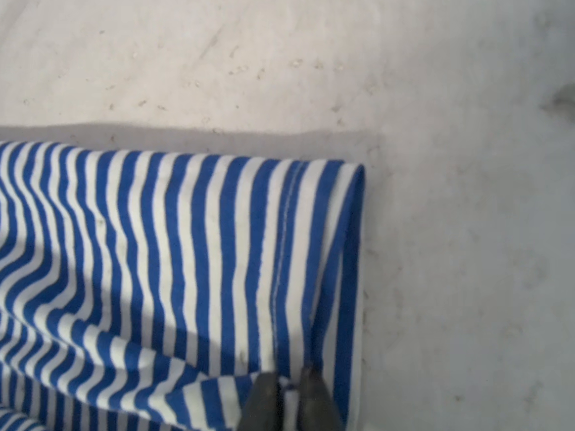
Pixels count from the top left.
Taken left-right from the claw, the hem at <347, 245> is located 1.6 centimeters right.
In the gripper's frame, the hem at <347, 245> sits relative to its pointing line, up or down, at 3.7 centimeters up.
